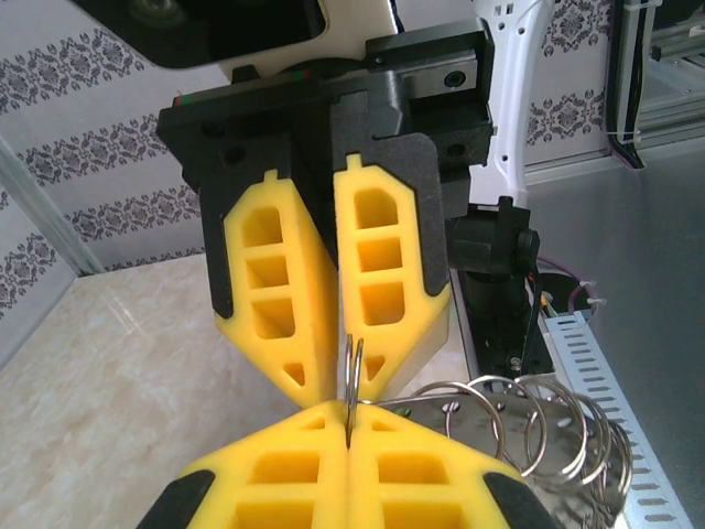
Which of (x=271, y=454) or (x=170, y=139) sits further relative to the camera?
(x=170, y=139)

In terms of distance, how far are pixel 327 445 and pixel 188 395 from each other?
1.673ft

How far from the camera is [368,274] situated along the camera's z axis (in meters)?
0.105

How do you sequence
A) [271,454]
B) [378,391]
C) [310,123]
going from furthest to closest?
1. [310,123]
2. [378,391]
3. [271,454]

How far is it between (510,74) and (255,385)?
16.65 inches

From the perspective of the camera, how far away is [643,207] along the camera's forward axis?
0.567m

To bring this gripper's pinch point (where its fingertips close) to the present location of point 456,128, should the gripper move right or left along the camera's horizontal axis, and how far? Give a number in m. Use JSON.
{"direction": "right", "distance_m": 0.033}

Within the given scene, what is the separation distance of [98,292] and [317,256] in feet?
2.624

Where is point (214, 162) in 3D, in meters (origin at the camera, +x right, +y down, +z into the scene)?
(-0.040, -0.032, 0.131)

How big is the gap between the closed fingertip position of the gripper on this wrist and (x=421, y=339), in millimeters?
26

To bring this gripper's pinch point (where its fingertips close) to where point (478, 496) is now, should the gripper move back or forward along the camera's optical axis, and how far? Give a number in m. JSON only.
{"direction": "back", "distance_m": 0.035}

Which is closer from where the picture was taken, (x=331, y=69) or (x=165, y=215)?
(x=331, y=69)

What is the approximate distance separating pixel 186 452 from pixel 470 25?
0.484 meters

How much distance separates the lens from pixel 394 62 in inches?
4.83

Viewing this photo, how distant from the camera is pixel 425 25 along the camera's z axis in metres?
0.563

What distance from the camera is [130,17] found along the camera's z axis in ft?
0.278

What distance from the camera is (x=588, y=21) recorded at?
22.96 inches

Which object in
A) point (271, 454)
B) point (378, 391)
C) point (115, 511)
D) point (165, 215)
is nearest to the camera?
point (271, 454)

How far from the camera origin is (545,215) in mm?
607

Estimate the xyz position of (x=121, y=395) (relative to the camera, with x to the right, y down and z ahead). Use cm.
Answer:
(-29.2, 16.6, 56.1)

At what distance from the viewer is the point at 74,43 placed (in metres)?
0.649

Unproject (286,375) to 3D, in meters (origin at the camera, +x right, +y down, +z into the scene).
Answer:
(-0.014, 0.026, 0.107)

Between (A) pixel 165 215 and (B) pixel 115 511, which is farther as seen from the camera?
(A) pixel 165 215

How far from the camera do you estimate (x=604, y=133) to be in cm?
67.0

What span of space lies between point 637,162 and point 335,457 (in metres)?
0.734

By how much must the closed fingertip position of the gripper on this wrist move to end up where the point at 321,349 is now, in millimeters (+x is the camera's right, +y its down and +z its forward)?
(-7, -13, 17)

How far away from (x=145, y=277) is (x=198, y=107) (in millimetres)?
739
